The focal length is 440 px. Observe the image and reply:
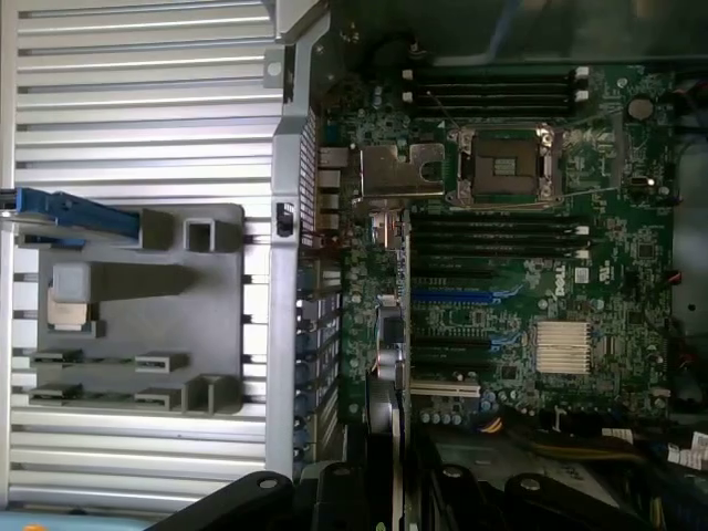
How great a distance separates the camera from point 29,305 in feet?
1.49

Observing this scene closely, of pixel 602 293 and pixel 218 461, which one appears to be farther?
pixel 218 461

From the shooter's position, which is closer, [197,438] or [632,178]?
[632,178]

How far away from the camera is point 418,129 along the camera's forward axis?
15.37 inches

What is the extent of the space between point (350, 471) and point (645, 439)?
12.87 inches

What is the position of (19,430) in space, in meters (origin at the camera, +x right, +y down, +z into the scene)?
(-0.352, 0.169, 0.455)

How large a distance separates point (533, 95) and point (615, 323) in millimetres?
210

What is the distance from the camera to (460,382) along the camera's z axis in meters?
0.38

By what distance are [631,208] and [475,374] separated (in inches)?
7.72

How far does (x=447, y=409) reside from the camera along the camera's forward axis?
1.259ft

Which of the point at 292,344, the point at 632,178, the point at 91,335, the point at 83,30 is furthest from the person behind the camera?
the point at 83,30

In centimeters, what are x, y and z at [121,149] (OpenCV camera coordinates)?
(-23.9, -12.5, 44.5)

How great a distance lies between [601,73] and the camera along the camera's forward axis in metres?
0.38

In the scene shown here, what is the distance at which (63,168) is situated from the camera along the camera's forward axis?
1.486ft

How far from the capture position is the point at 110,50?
44.9 cm

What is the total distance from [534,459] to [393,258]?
0.642ft

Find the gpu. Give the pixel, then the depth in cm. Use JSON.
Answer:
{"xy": [384, 430], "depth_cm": 13.2}

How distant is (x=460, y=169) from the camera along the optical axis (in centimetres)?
38.4
